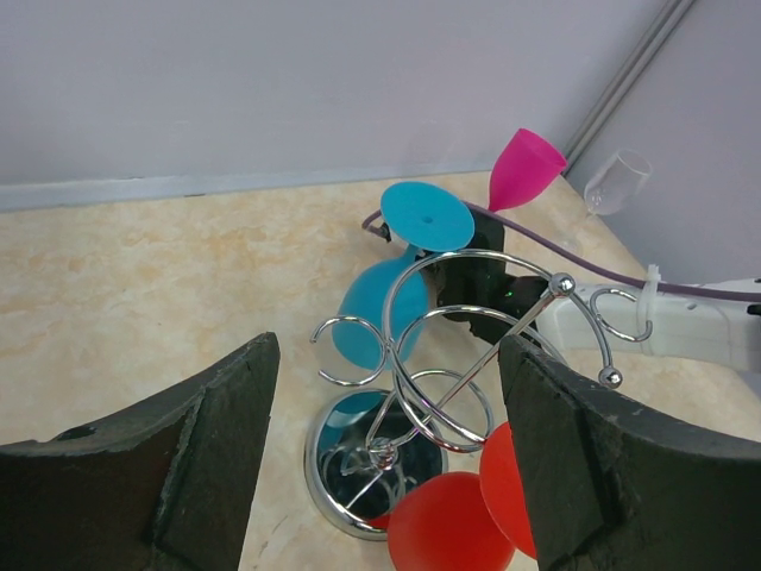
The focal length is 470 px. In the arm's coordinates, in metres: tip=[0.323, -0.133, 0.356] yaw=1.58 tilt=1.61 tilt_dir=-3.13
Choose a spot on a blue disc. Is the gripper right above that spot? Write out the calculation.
Blue disc: at (426, 217)
Where the gripper would land: (284, 565)
Offset right in the image: about 0.054 m
Offset up in the image: about 0.194 m
Image right, in the arm's axes = (cos(yaw), sin(yaw)) = (cos(1.58), sin(1.58)) = (-0.009, 1.000)
Image up, in the arm's axes = (-sin(yaw), cos(yaw)) = (-1.000, -0.009)
Move = offset right * image right + offset up * image up = 0.054 * (-0.009, 1.000) + 0.194 * (-1.000, -0.009) = (-0.194, 0.052) m
New position = tip + move = (0.323, -0.133) + (-0.194, 0.052) = (0.129, -0.081) m
Length of the move = sqrt((-0.194)^2 + 0.052^2) = 0.201 m
Lined up (within 0.02 m)? 0.201 >= 0.02, so no
